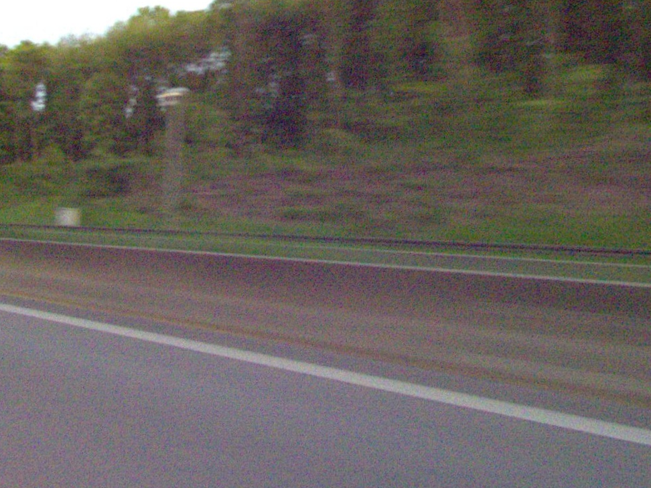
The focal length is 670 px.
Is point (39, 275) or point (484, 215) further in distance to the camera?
point (484, 215)

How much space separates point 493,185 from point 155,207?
22.4m

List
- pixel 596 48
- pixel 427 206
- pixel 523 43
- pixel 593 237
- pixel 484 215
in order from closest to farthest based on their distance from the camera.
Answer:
pixel 593 237 < pixel 484 215 < pixel 427 206 < pixel 523 43 < pixel 596 48

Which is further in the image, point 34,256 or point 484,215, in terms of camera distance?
point 484,215

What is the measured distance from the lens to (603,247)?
25849 millimetres

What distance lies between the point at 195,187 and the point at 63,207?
40.0 feet

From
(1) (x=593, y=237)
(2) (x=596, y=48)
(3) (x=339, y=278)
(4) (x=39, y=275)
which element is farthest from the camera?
(2) (x=596, y=48)

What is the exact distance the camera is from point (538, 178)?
107 ft

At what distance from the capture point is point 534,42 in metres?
61.2

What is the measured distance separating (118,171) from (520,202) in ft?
96.6

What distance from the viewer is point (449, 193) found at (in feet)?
111

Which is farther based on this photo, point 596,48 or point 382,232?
point 596,48

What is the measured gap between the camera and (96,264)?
8759 millimetres

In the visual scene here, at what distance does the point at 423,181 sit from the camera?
35840mm

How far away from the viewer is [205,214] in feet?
131

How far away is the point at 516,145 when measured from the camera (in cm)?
3558

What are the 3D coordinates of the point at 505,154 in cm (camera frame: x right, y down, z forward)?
(907, -450, 3537)

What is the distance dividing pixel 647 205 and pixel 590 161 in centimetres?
410

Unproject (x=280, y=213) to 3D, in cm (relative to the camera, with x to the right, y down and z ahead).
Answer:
(-256, -161, 3666)

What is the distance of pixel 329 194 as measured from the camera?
38238 mm

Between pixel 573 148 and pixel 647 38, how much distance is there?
2615 cm

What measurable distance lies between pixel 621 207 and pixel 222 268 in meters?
25.4

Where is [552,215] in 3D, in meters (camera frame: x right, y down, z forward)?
(9.05, -1.16, 28.41)
